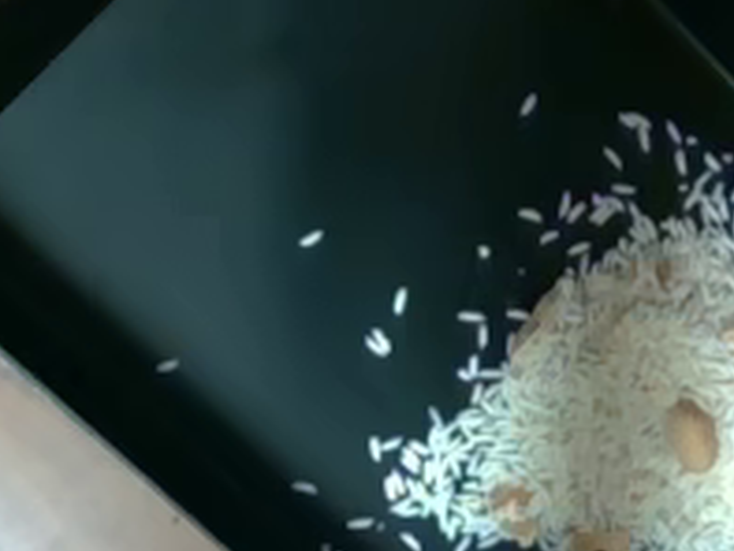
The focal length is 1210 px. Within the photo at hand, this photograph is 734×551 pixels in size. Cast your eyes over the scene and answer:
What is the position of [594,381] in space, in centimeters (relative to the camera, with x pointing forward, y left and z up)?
(31.6, -6.0, -2.8)

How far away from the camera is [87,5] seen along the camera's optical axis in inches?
11.62

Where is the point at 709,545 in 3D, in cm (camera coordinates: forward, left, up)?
(32.0, -9.2, -7.3)

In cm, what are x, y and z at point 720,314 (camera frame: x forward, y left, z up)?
(32.2, -9.5, -1.1)

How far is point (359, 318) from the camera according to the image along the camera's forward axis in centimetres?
30.8

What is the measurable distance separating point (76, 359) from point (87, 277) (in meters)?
0.020

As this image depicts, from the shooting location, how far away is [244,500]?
30.1 centimetres

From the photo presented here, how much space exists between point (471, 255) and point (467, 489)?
0.061 m

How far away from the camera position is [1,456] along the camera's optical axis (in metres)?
0.294

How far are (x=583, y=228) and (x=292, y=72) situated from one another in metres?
0.085

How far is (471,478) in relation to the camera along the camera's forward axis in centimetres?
31.1

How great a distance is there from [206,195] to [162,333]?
0.036 metres

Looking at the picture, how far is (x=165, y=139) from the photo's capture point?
0.302 m

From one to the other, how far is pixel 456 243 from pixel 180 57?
0.083 meters

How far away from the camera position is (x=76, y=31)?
29.8 centimetres

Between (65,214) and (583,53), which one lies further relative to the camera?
(583,53)

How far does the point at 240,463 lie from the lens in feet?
0.990

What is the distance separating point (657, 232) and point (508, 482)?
3.03 inches

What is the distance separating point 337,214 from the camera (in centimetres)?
30.8
